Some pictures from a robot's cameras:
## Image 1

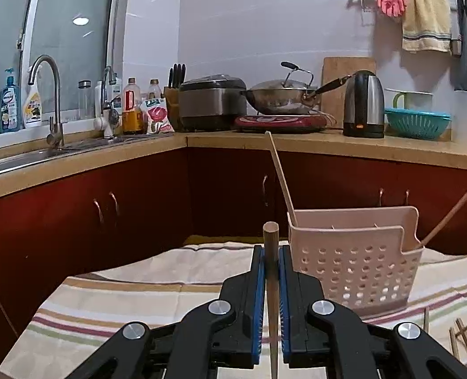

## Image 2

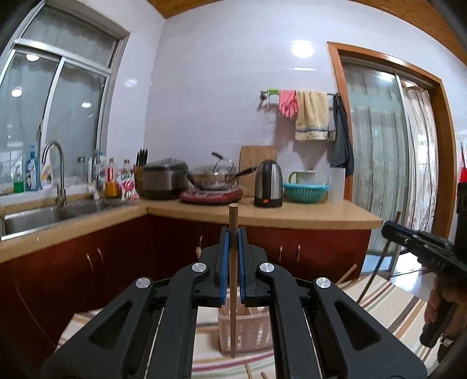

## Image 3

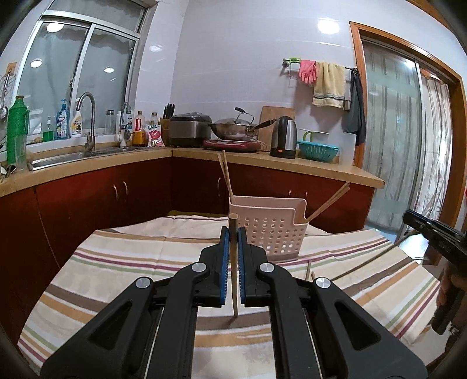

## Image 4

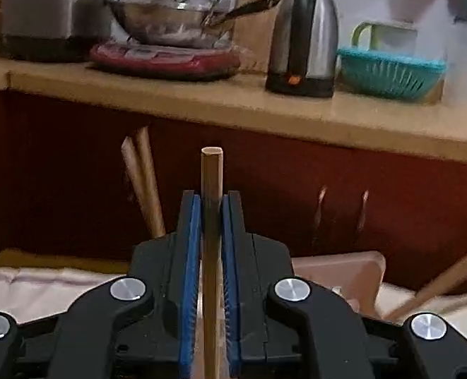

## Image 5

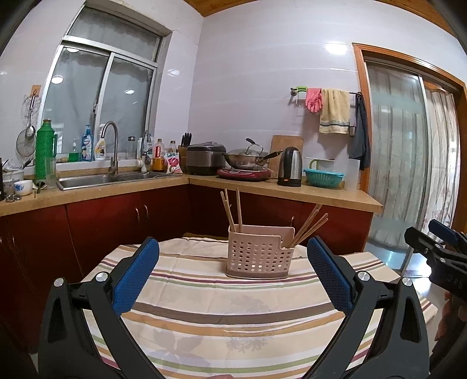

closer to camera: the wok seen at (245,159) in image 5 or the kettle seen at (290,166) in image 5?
The kettle.
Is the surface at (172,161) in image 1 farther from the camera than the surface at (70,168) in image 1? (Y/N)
Y.
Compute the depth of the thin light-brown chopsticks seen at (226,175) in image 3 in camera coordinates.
Around 40.1 centimetres.
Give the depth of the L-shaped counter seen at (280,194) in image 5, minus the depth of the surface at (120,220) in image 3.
16.5 centimetres.
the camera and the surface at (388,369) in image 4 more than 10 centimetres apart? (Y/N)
N.
